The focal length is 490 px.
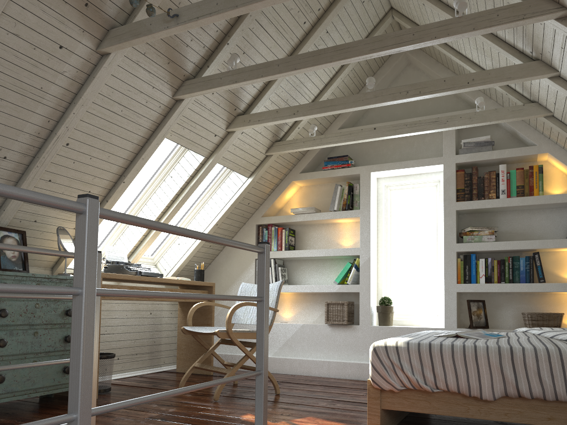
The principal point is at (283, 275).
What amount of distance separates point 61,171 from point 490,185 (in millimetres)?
3079

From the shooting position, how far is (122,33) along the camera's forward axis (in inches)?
93.6

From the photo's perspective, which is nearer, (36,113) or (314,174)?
(36,113)

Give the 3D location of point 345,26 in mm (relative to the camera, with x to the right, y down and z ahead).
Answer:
(452, -1813, 3537)

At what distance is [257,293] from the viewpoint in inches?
66.3

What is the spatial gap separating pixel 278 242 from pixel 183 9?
2.57m

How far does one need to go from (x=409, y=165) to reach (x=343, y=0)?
1.39 meters

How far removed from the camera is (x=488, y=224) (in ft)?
13.0

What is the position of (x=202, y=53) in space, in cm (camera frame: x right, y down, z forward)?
(-48, -132, 290)

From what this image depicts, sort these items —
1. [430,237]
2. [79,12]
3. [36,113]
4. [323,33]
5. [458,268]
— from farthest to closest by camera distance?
1. [430,237]
2. [458,268]
3. [323,33]
4. [36,113]
5. [79,12]

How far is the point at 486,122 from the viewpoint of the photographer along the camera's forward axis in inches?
131

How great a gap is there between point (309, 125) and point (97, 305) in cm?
277

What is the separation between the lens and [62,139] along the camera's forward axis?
8.75 ft

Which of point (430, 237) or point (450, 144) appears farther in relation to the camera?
point (430, 237)

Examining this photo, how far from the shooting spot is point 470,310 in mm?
3715

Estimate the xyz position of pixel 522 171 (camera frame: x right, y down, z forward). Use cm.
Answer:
(182, -79, 372)

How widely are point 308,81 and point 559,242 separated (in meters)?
2.21

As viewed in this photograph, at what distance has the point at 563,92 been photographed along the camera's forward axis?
2669 millimetres

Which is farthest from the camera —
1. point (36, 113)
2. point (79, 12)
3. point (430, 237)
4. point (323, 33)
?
point (430, 237)

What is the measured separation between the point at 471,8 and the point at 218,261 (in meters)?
3.03

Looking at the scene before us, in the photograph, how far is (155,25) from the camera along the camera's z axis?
2287mm

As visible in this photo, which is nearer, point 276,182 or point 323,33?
point 323,33

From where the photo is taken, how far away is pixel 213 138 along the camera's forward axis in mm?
3516
